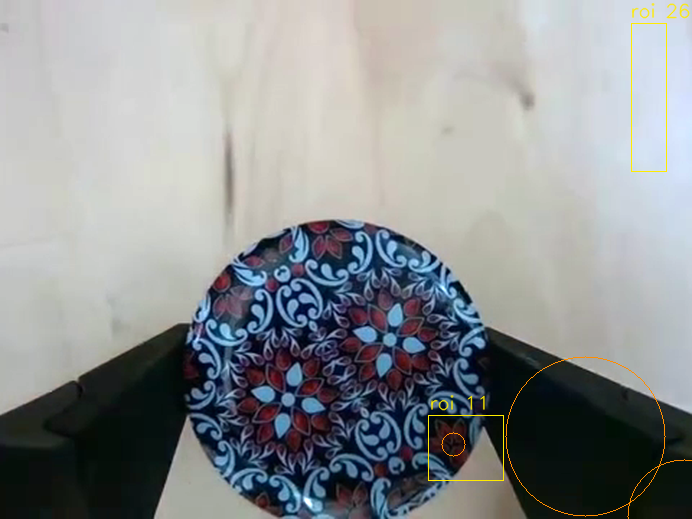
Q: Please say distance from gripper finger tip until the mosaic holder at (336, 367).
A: roughly 1.9 cm
